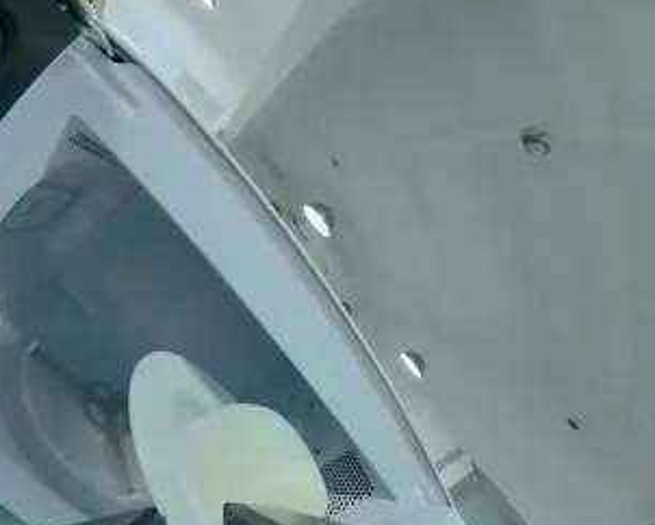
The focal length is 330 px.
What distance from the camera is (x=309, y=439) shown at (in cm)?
27.8

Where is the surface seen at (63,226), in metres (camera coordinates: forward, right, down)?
(0.266, -0.255, -0.053)

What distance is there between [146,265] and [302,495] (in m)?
0.318

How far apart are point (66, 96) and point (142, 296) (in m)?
0.306

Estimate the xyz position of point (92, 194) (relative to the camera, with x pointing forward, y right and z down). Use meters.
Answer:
(0.270, -0.218, -0.081)

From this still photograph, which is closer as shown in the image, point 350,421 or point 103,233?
point 350,421

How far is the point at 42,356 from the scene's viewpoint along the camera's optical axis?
7.53 inches

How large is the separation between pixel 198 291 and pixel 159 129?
29.7cm

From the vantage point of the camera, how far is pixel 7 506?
97 mm

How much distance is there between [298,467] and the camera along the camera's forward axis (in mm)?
141

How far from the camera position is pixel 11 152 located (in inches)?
3.53

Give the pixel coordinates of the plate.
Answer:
(211, 465)

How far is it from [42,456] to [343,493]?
21.8cm

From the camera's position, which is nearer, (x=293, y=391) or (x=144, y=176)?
(x=144, y=176)

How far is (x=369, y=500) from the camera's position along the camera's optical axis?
0.647 ft

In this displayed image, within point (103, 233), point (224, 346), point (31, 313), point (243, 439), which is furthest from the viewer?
point (224, 346)

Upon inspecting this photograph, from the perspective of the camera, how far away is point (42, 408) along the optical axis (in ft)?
0.504

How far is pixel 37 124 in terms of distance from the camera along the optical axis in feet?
0.308
